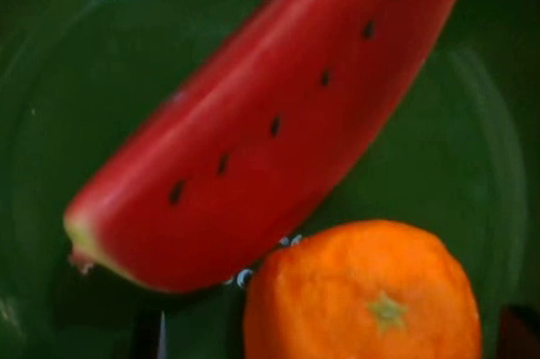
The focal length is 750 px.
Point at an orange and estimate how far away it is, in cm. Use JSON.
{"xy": [364, 329], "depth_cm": 18.1}
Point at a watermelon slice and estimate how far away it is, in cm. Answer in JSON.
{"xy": [234, 160], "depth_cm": 17.6}
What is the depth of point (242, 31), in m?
0.172
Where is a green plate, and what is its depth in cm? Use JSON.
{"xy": [56, 20], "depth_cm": 25.2}
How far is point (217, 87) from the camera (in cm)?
16.2
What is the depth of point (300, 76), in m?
0.178
